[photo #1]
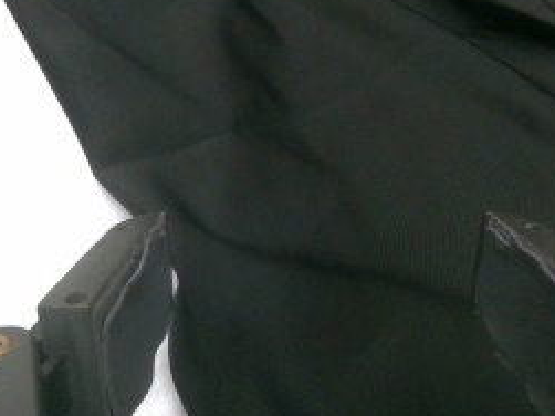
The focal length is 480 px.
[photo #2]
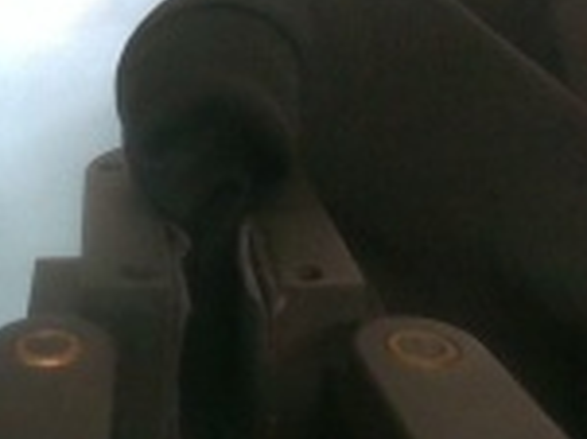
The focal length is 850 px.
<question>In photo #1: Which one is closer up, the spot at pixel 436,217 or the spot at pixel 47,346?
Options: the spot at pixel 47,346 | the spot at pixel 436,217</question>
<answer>the spot at pixel 47,346</answer>
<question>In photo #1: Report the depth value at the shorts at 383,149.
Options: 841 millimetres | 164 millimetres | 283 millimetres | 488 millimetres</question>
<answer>164 millimetres</answer>
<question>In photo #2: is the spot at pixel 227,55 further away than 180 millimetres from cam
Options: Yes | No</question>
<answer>No</answer>
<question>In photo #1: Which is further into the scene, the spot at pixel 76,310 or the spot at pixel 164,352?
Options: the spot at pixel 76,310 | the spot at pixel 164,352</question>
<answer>the spot at pixel 164,352</answer>
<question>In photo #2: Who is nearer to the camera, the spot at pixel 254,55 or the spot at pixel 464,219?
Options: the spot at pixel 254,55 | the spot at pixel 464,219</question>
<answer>the spot at pixel 254,55</answer>
